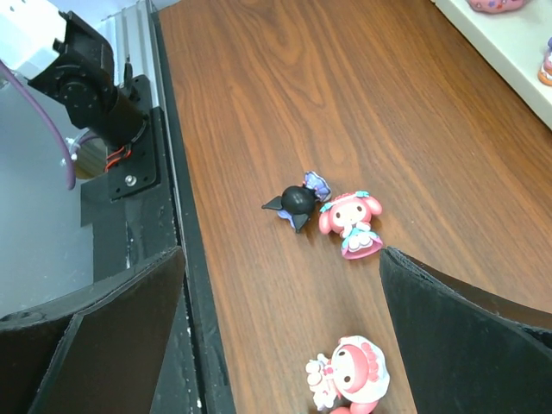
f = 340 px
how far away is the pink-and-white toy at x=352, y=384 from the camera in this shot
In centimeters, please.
24.7cm

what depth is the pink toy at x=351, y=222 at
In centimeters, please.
30.1cm

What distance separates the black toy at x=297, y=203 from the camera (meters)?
0.327m

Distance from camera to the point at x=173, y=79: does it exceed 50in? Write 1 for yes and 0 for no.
0

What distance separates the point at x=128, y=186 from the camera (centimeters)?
42.3cm

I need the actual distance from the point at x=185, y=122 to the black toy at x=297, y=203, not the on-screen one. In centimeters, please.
22.4cm

